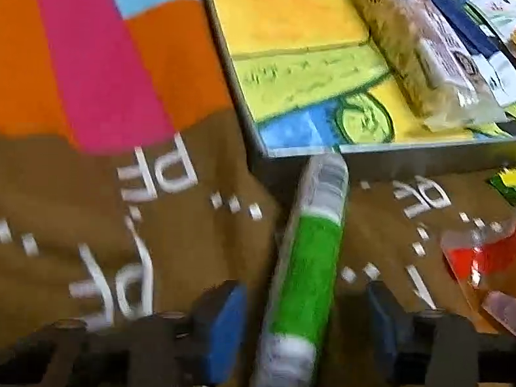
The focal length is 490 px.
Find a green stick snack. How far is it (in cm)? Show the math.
Pixel: (308, 275)
Edge pixels: (271, 284), (333, 298)
Apparent size = √((333 - 271)² + (298 - 284)²) = 64 px
Actual size ≈ 2.0 cm
Distance = focal length × actual size / apparent size = 490 × 2.0 / 64 = 15.3 cm
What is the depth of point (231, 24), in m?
0.270
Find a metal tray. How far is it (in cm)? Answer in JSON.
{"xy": [431, 160], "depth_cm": 22.5}
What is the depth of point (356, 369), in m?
0.145
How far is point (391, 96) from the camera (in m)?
0.277
